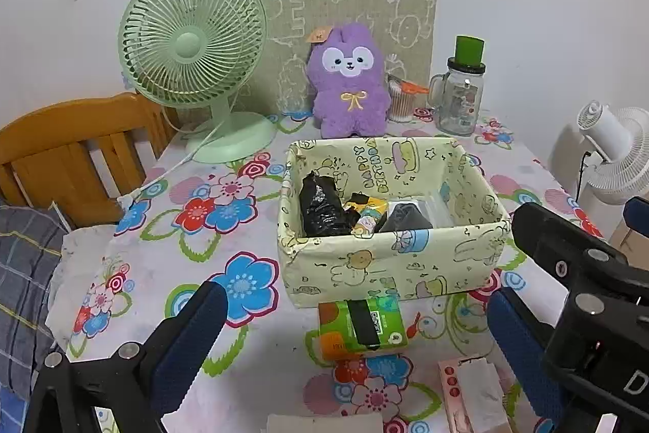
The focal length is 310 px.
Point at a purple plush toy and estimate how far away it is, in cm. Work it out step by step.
Pixel: (349, 89)
Edges: (313, 88), (385, 76)
Span in pixels = √((385 - 313)² + (88 - 76)²) = 73 px
True span ≈ 13.1 cm
Distance = focal length · true span / span in pixels = 310 · 13.1 / 73 = 55.6 cm
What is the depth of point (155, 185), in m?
0.436
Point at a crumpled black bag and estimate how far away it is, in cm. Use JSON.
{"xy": [321, 205], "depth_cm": 30.8}
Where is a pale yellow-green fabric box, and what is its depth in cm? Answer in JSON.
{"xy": [393, 273], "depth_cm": 25.5}
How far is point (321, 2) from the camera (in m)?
0.515
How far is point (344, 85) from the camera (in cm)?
51.0
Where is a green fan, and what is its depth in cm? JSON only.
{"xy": [193, 43], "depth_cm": 32.7}
